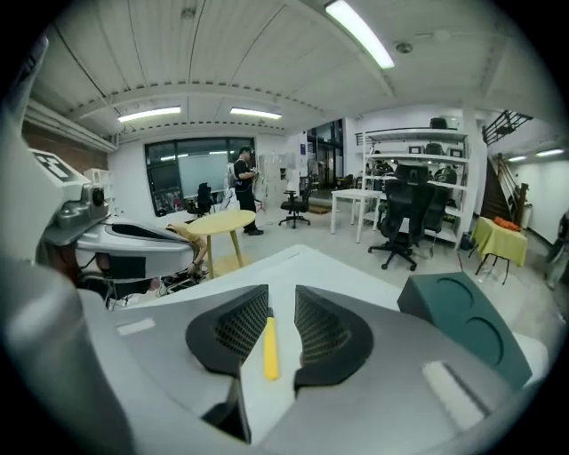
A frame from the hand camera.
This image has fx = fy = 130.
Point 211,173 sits 160 in from the camera.
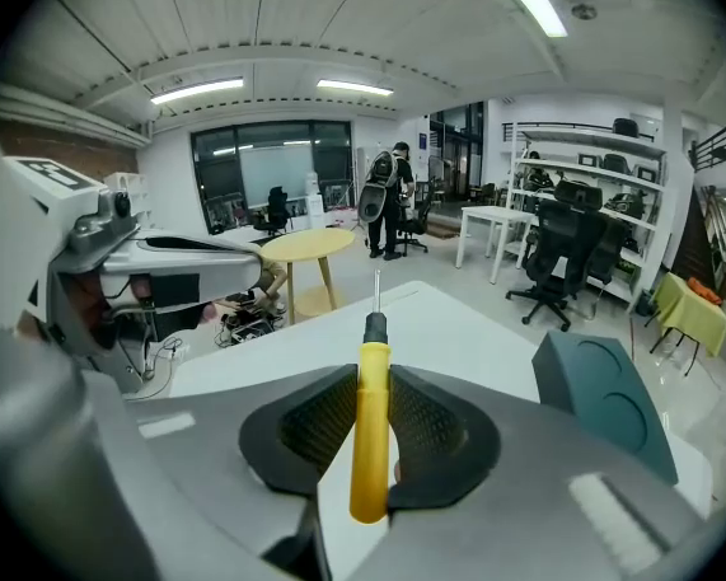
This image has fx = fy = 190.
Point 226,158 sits 124 in from the camera.
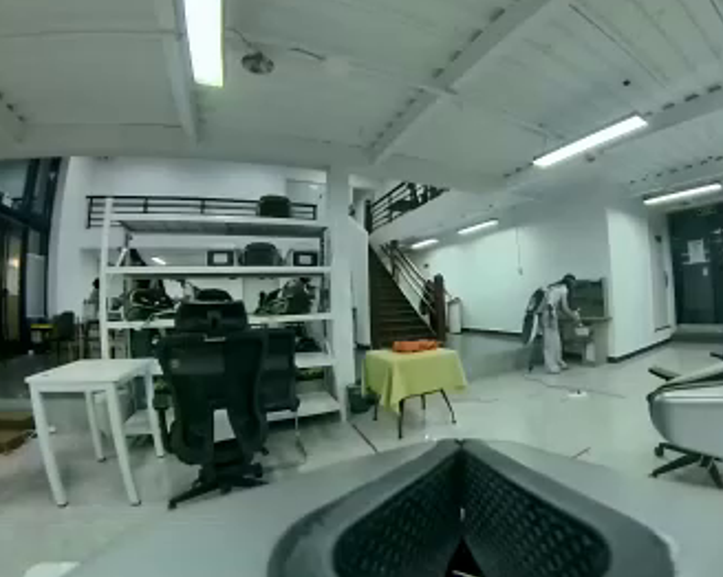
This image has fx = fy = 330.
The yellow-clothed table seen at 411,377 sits 103 in from the camera.
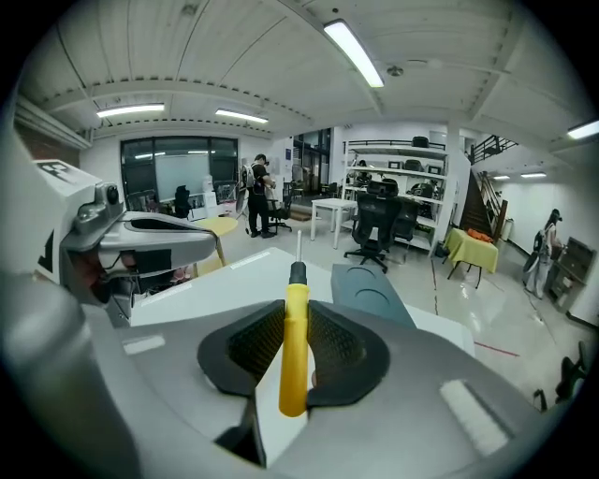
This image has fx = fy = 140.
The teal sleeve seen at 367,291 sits 12 in from the camera.
